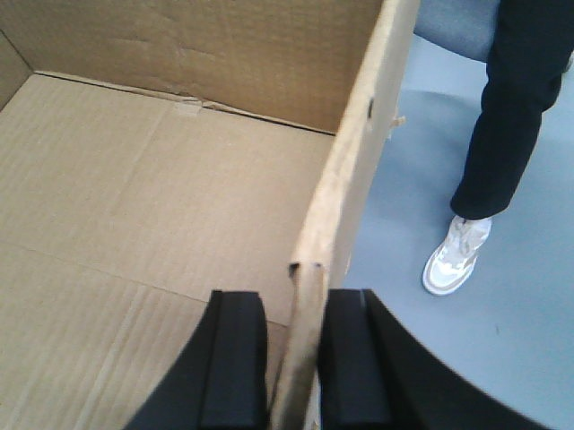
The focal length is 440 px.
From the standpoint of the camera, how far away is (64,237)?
318 millimetres

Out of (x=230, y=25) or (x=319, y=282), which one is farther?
(x=230, y=25)

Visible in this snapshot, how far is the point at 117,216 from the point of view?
1.063 ft

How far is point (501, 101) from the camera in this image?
784 mm

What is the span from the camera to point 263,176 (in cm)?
33.0

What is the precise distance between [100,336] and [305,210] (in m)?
0.16

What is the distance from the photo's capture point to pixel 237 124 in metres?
0.35

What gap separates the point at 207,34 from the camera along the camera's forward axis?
0.30 meters

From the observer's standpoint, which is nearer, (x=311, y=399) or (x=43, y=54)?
(x=311, y=399)

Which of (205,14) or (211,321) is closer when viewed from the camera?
(211,321)

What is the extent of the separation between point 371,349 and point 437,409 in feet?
0.08

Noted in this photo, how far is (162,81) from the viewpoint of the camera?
35.4cm

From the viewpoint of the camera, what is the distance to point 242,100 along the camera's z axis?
1.134 feet

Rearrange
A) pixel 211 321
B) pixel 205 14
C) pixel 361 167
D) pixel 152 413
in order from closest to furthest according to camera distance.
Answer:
1. pixel 152 413
2. pixel 211 321
3. pixel 361 167
4. pixel 205 14

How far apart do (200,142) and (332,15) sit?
5.70 inches

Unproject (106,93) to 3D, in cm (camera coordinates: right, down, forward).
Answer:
(-15.2, -8.8, 37.6)

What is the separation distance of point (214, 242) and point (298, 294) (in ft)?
0.71

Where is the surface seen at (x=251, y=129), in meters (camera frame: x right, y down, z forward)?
(-0.028, -0.055, 0.350)

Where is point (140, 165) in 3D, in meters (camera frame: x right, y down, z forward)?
(-0.113, -0.026, 0.343)

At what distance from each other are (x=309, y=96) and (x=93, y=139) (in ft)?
0.58

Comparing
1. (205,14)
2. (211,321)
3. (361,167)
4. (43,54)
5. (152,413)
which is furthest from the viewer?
(43,54)

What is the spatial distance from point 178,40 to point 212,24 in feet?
0.11

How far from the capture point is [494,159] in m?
0.88
